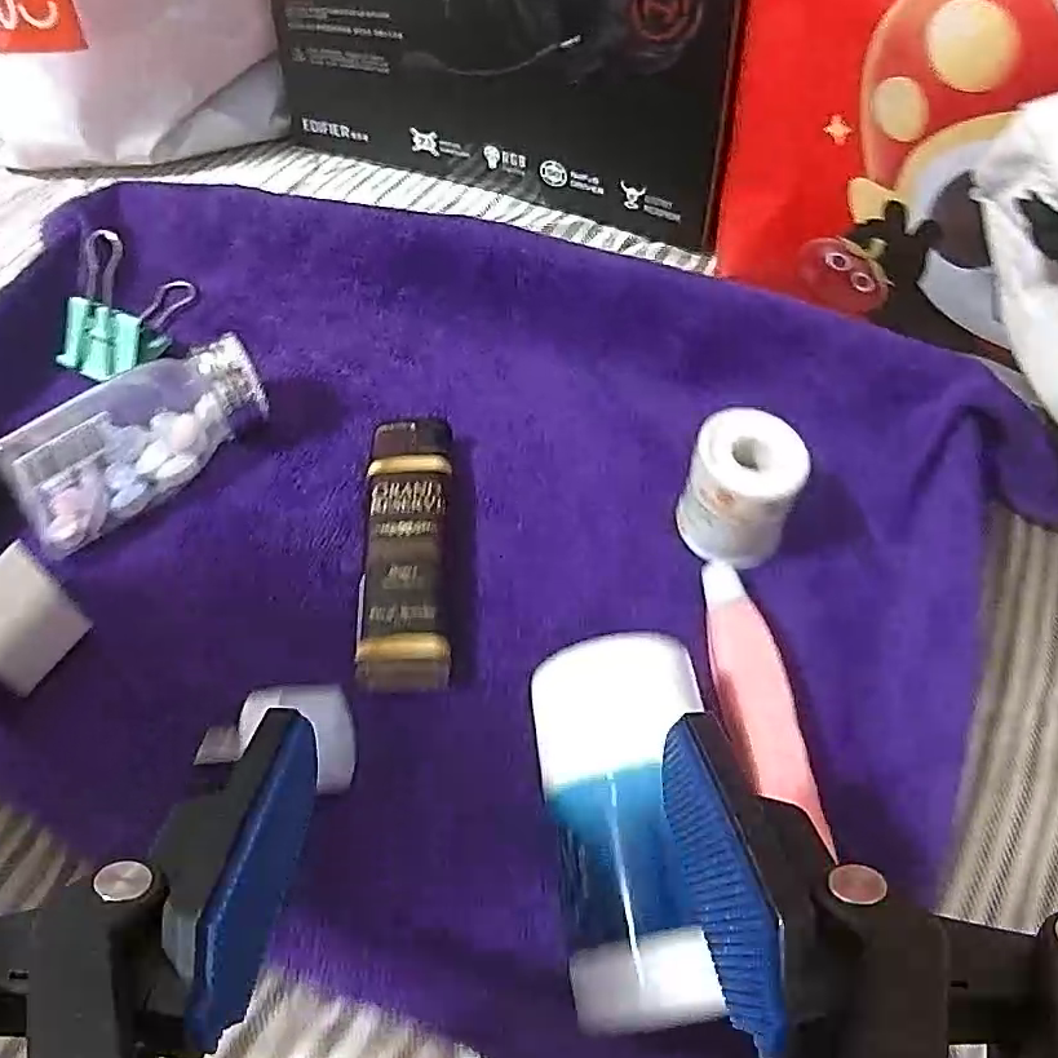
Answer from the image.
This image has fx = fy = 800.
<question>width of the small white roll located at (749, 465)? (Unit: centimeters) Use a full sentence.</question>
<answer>Width-wise, the small white roll located at (749, 465) comes in at 2.7 cm.</answer>
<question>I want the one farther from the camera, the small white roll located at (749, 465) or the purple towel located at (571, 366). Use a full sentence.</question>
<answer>Between the small white roll located at (749, 465) and the purple towel located at (571, 366), the greater distance from the camera belongs to the purple towel.</answer>
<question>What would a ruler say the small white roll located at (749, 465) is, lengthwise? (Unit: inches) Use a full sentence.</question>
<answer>The object referred to as the small white roll located at (749, 465) is roughly 1.6 in long.</answer>
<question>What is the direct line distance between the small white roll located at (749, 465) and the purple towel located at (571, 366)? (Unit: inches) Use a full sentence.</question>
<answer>In the real scene, the small white roll located at (749, 465) and the purple towel located at (571, 366) are separated by 2.9 in, point to point.</answer>
